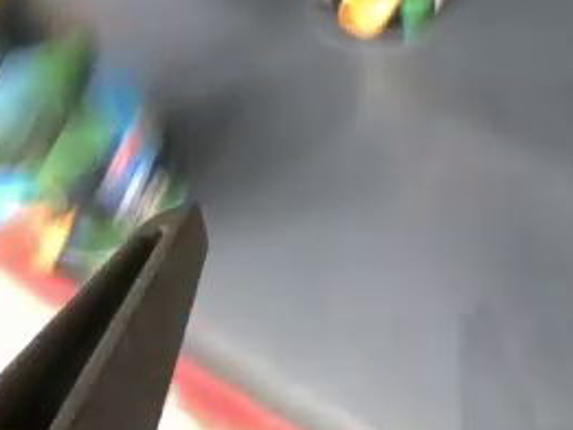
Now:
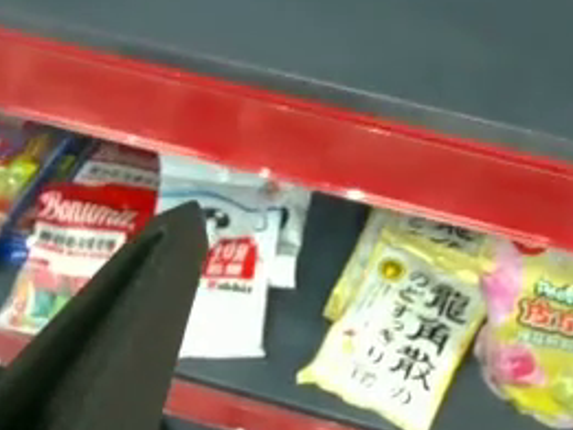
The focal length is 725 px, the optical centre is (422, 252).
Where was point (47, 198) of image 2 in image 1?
hidden
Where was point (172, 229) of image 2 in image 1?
on the gripper
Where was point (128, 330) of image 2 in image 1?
on the gripper
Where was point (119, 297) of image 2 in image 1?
on the gripper
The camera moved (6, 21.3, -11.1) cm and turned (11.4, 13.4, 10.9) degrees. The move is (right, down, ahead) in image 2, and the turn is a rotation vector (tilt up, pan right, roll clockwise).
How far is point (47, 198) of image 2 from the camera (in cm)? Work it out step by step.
In image 1: hidden, so can't triangulate
Depth ~ 74.7 cm
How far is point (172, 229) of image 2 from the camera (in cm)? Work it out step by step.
In image 1: it moves with the camera, so can't triangulate
Depth ~ 11.1 cm
